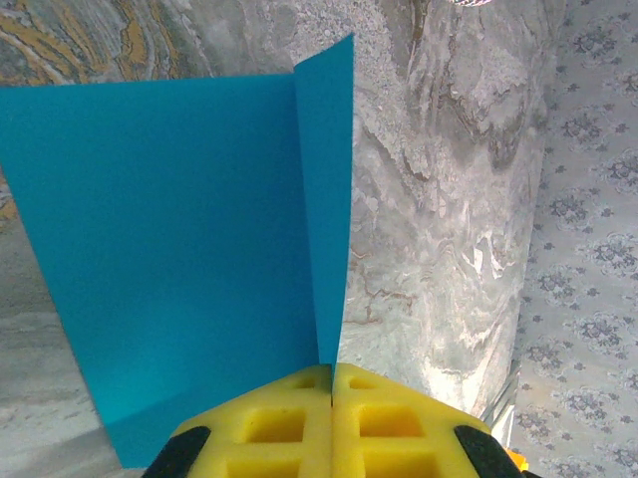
How far does the spot at pixel (114, 123) lie from the point of view of this shot, in inches? A rough figure will do. Answer: 4
Depth reading at the spot at pixel (536, 425), in inches? A rough figure will do. Answer: 25
i need the depth for the spot at pixel (370, 289)
(in inches) A rough figure will do. Answer: 8
is the spot at pixel (613, 330) behind the spot at pixel (361, 131) depth-wise Answer: Yes.
